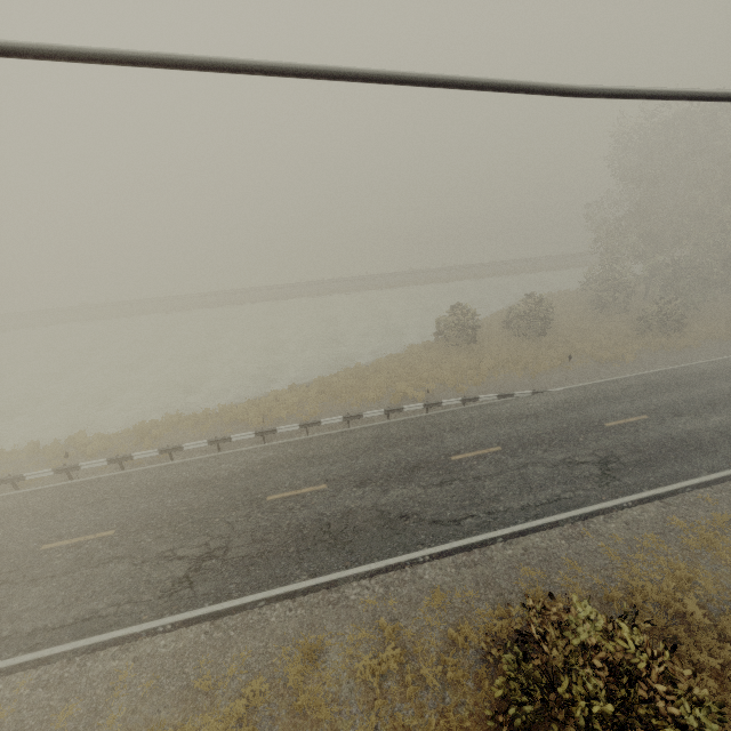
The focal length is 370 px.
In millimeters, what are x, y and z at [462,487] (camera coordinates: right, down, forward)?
(3571, 4501, 13523)

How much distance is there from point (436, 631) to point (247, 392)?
55.8ft

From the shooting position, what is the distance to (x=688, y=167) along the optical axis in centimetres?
2494

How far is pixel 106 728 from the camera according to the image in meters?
8.07

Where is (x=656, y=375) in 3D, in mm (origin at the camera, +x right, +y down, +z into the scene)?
(16118, 538, 20266)

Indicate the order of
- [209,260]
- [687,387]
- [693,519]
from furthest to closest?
[209,260] → [687,387] → [693,519]

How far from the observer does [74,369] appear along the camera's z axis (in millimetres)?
28766

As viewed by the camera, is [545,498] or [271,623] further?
[545,498]

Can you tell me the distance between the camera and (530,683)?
6137 millimetres

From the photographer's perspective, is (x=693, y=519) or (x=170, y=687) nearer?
(x=170, y=687)

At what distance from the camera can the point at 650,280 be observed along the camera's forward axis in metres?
30.8

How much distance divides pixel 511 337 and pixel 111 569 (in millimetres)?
25855

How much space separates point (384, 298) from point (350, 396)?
23.0 meters

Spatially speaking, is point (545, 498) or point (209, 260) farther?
point (209, 260)

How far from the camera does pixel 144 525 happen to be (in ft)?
42.0

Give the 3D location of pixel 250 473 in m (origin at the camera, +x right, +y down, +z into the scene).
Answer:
(-4.70, 4.42, 14.97)

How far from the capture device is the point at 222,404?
2033 centimetres

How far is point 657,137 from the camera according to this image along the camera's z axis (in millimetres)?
26141

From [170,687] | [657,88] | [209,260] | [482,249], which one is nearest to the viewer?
[657,88]

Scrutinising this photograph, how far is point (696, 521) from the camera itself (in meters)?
11.8
